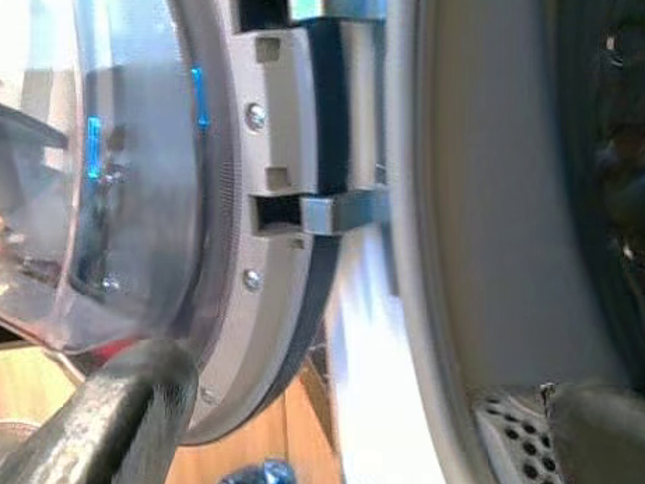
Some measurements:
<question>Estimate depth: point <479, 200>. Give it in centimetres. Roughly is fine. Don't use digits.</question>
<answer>Twenty-four centimetres</answer>
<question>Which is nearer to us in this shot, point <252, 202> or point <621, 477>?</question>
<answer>Point <621, 477></answer>
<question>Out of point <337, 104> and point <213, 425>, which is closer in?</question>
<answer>Point <337, 104></answer>
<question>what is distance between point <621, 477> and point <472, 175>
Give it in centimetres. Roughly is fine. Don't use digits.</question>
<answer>Sixteen centimetres</answer>
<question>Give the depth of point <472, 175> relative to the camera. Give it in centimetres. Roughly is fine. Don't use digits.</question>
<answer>Twenty-three centimetres</answer>
